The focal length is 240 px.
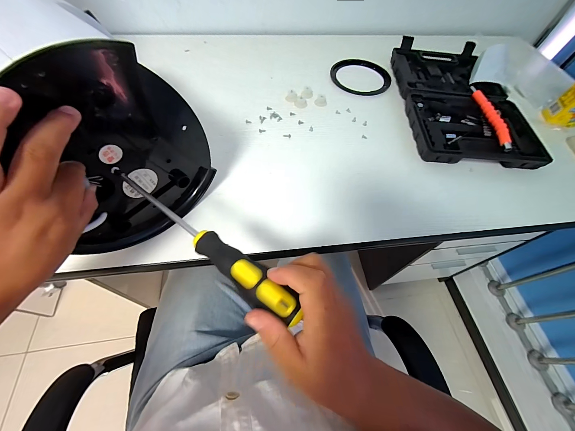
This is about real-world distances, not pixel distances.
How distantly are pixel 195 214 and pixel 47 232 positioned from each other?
0.173 m

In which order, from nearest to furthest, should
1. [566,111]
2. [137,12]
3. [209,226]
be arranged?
[209,226]
[566,111]
[137,12]

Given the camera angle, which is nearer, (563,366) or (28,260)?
(28,260)

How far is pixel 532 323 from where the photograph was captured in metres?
0.925

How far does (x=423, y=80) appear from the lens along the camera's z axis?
541 millimetres

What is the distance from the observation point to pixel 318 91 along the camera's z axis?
0.517m

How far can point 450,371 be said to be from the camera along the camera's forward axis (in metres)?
1.014

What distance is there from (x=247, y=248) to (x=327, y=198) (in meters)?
0.140

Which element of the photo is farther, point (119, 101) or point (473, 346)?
point (473, 346)

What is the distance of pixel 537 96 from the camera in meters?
0.527

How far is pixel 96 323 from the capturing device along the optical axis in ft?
3.348

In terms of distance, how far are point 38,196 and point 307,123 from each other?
1.290ft

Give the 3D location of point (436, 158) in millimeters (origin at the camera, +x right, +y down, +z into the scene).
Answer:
(253, -98, 414)

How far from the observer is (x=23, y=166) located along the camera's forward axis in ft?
0.502

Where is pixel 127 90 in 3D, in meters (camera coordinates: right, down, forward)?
(-0.135, -0.106, 0.205)

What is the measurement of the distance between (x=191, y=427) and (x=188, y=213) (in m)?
0.233

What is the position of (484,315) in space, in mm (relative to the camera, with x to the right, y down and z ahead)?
(808, 409, 995)

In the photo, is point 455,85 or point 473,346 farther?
point 473,346

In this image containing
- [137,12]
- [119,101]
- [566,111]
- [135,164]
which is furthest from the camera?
[137,12]

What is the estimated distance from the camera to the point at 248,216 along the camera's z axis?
0.355m

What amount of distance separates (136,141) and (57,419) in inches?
13.90

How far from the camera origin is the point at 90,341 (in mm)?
1001

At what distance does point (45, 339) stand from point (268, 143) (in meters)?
1.173
